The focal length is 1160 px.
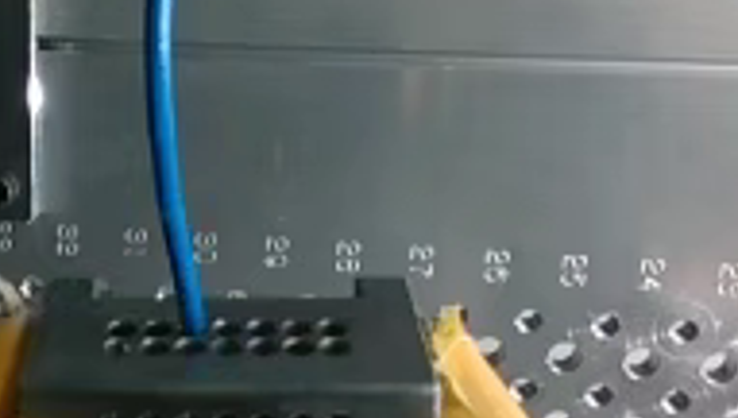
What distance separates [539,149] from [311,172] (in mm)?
60

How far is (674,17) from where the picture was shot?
0.31 m

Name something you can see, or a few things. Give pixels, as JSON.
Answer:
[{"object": "cable", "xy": [156, 48]}]

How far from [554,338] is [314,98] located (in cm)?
9.3

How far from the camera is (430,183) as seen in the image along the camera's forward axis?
0.32 metres

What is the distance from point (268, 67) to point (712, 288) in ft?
0.43

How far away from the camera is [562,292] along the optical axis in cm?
32.6

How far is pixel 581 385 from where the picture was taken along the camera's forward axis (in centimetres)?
33.2

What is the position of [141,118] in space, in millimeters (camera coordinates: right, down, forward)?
(-62, -25, 314)

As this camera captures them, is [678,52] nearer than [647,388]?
Yes

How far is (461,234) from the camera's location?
32.2 centimetres

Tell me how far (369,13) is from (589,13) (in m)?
0.06

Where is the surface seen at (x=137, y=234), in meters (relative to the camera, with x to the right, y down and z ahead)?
(-0.065, 0.007, 0.322)

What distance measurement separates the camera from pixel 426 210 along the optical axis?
320mm

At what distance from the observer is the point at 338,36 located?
1.014 ft

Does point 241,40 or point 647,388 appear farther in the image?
point 647,388

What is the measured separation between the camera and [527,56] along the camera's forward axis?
311 mm
